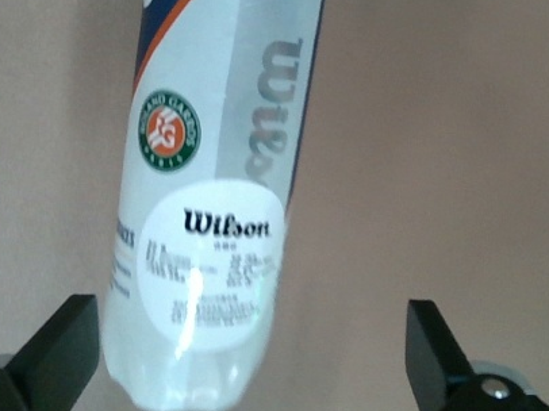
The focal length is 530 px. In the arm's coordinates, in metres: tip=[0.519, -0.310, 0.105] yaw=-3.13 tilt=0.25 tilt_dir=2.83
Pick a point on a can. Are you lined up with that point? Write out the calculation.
Can: pixel (211, 194)
Going straight down, the gripper lands at: (235, 276)
Gap right in the picture ≈ -0.008 m
Gap up in the picture ≈ 0.034 m
Picture right, in the arm's axes = (cos(yaw), sin(yaw)) = (cos(-3.13), sin(-3.13)) = (-1.000, -0.012)
Picture up, in the arm's axes = (-sin(yaw), cos(yaw)) = (0.012, -1.000)
Move = gap right × picture right + gap up × picture up = -0.008 × (-1.000, -0.012) + 0.034 × (0.012, -1.000) = (0.008, -0.034) m
Target = tip + move = (0.519, -0.310) + (0.008, -0.034) = (0.527, -0.344) m
Distance to move = √(0.008² + (-0.034)²) = 0.035 m
Lined up (within 0.02 m)? 0.035 ≥ 0.02, so no
